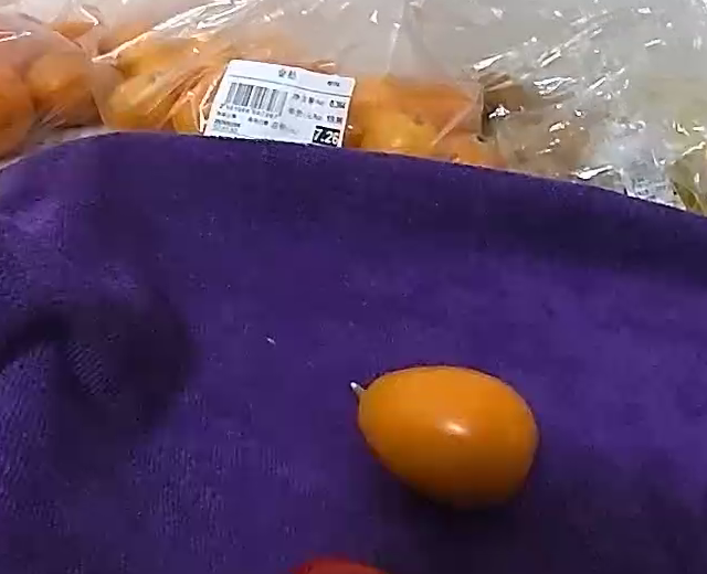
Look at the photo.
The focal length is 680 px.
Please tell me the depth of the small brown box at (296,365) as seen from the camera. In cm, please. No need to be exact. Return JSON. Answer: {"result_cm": null}
Would the point at (653,289) be farther from the viewpoint than the point at (677,498)? Return JSON. Answer: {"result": true}
Find an oval orange fruit. Give the pixel, then the depth in cm. Return JSON. Answer: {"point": [450, 434], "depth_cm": 15}
Locate a purple terry towel with one point. Return JSON. Answer: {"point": [571, 290]}
how much farther is the point at (578,36) compared to the point at (357,372)
In cm, please. No need to be exact. Return JSON. Answer: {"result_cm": 10}
